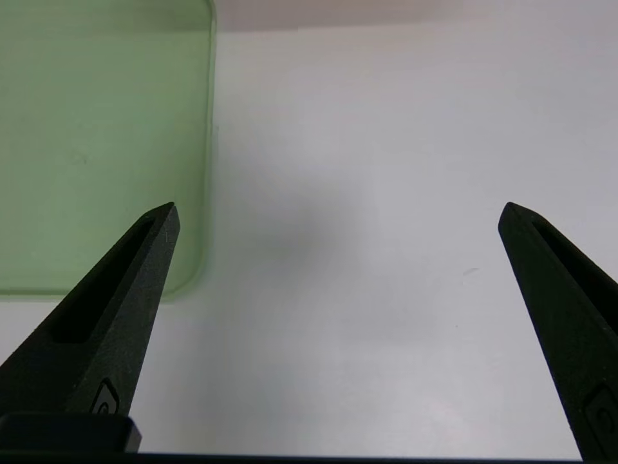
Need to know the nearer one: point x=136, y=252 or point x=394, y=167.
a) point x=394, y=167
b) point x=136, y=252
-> b
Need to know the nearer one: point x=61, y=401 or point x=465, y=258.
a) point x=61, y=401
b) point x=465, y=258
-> a
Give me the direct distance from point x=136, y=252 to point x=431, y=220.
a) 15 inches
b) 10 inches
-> b
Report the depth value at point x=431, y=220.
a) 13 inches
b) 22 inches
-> a
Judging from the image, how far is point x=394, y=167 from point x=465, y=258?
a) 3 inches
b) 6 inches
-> a
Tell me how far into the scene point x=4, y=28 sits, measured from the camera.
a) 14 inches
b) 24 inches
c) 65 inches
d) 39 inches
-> a
